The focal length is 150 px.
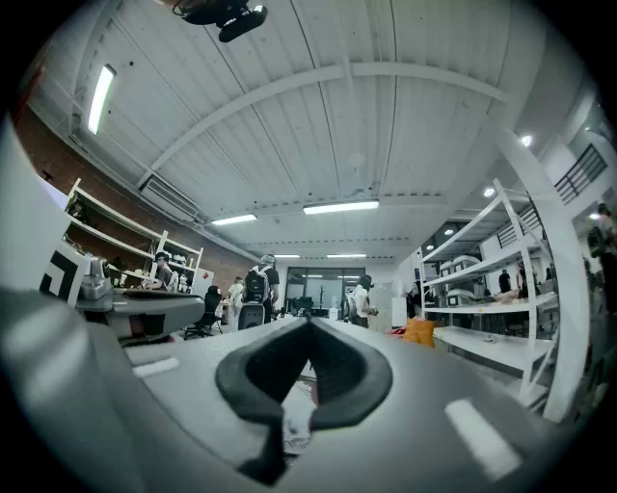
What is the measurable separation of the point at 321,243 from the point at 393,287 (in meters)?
3.307

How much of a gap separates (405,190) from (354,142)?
128.5 cm

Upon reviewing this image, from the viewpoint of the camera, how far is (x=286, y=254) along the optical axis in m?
5.261

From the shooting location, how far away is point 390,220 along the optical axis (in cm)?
303.0

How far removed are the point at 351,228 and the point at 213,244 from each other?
168.84 inches

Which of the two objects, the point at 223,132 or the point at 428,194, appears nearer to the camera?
the point at 223,132

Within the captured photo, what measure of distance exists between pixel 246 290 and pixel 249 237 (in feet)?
10.637

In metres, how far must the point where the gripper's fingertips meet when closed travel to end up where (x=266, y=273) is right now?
1.902

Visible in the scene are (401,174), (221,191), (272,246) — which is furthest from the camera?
(272,246)

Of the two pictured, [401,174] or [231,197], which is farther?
[231,197]

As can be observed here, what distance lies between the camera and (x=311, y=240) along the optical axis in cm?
451.6

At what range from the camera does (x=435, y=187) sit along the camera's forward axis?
191.6cm

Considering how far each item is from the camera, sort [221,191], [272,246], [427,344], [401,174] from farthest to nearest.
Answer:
[272,246], [221,191], [401,174], [427,344]

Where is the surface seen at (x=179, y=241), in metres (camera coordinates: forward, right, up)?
(3.200, -3.554, 0.108)

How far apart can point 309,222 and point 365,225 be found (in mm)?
1372

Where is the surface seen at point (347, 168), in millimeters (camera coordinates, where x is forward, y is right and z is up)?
(1928, 551, 1121)

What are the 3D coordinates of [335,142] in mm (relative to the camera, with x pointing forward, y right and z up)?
(1581, 317, 1277)

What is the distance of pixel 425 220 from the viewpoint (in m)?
2.813

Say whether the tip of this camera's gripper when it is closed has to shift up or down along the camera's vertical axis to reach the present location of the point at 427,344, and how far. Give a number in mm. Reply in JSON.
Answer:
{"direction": "down", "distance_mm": 1105}

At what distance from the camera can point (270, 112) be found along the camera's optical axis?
1241mm

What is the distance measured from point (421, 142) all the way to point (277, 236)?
13.324 feet

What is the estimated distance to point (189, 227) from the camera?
325.6 cm

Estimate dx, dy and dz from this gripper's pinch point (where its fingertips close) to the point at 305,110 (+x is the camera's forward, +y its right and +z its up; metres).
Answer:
(1.114, -0.040, 1.499)

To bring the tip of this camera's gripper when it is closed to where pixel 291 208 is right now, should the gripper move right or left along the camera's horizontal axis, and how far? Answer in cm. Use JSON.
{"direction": "left", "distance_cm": 35.1}

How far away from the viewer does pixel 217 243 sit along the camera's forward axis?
4376 millimetres

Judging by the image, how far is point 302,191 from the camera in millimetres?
2493
